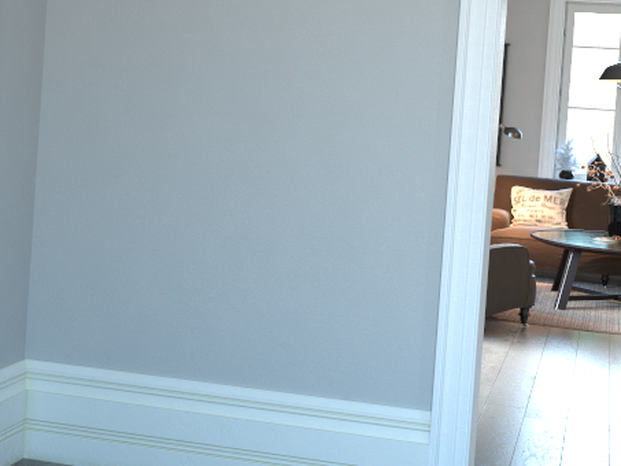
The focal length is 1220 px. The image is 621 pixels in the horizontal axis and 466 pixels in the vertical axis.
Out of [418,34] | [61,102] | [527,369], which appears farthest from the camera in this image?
[527,369]

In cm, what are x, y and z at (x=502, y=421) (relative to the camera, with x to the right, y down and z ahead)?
(86, 84, 556)

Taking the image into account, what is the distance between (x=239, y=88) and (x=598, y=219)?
6737mm

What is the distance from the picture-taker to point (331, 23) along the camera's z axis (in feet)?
13.7

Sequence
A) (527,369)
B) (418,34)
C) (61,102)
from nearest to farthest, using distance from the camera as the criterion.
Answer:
(418,34) → (61,102) → (527,369)

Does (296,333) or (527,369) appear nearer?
(296,333)

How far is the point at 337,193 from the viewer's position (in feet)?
13.9

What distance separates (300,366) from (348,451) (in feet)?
1.09

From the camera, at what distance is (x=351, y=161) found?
13.8 ft

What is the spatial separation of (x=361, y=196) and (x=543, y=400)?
7.33ft

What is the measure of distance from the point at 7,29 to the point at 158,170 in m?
0.73

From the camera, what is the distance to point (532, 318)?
324 inches

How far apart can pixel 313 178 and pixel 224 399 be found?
2.78ft

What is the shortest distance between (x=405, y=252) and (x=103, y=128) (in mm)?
1190

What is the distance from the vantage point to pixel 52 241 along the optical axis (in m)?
4.51

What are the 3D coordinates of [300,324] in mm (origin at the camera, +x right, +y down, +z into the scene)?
(-34, 316, 4304)

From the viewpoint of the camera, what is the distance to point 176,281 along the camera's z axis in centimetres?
440

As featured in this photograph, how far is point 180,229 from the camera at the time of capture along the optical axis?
14.4 ft

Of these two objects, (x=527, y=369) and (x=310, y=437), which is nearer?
(x=310, y=437)

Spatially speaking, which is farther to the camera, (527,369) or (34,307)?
(527,369)

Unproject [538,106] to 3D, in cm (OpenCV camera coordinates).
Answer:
(209, -116, 1110)

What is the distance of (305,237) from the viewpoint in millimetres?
4273

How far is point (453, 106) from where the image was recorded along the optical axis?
4.11 meters
